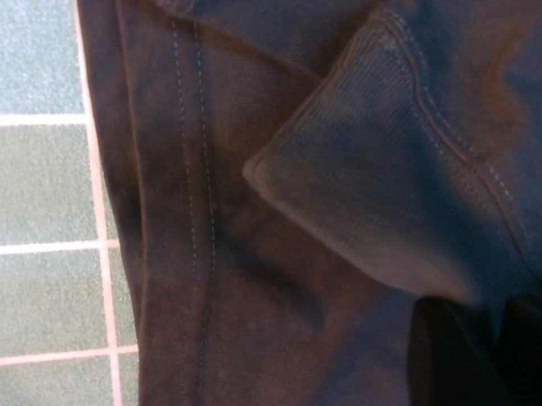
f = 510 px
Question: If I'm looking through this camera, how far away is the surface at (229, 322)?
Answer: 14.4 centimetres.

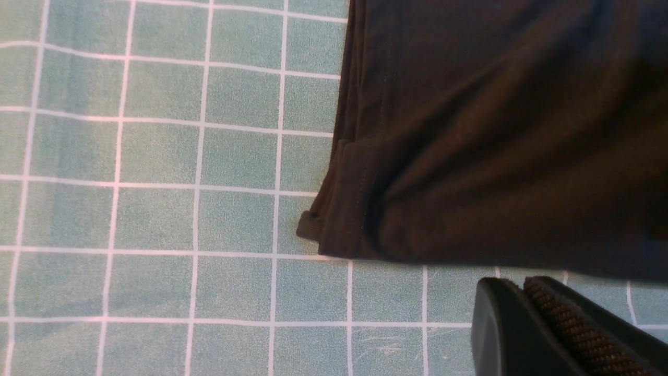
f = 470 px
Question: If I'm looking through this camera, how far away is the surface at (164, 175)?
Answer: 28.8 centimetres.

